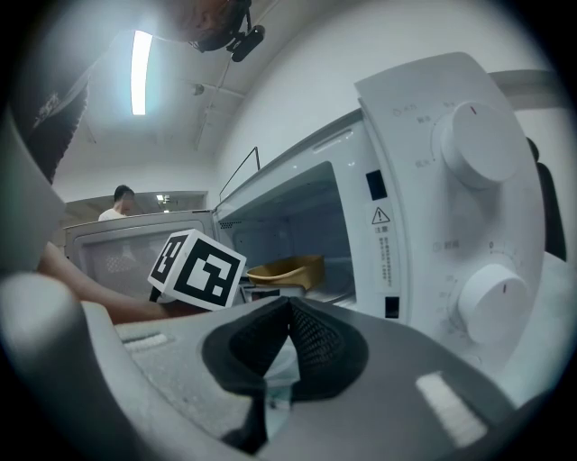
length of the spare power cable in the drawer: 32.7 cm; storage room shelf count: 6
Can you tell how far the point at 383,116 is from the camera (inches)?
3.0

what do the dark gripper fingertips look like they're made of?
they look like they're made of black textured rubber or soft plastic.

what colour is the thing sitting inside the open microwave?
yellowish brown

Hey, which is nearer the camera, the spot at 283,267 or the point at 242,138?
spot at 283,267

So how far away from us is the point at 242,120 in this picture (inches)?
64.2

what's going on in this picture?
a gripper with black fingertips is in front of a white microwave with its door open, with a black and white marker cube nearby and a person in the background.

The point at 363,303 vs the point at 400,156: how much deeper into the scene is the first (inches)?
1.3

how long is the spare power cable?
the spare power cable is 32.7 cm long.

